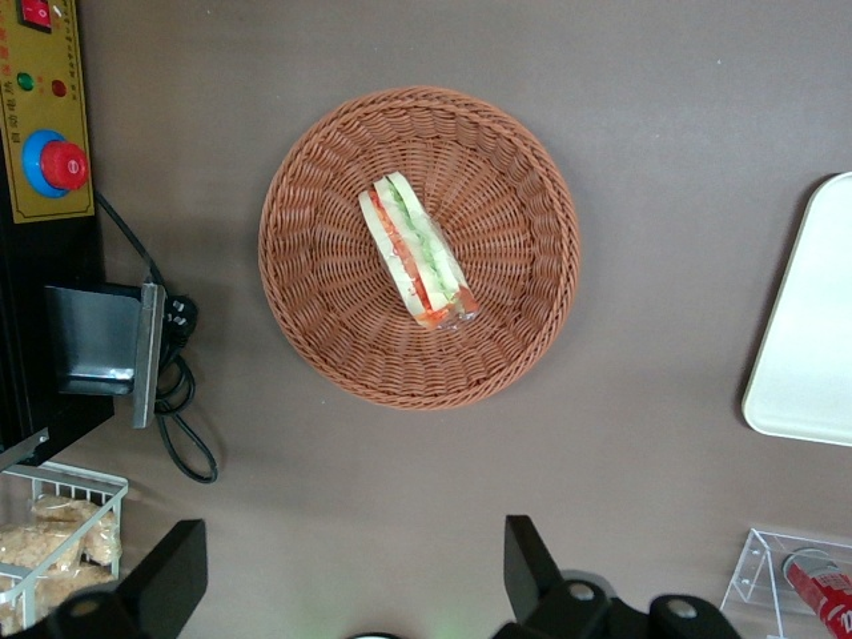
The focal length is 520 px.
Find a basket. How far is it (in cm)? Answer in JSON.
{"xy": [538, 286], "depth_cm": 49.1}
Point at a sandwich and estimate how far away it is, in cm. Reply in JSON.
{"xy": [420, 253], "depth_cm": 42.0}
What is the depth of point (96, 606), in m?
0.102
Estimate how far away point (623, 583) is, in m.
0.615
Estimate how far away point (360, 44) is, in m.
0.470
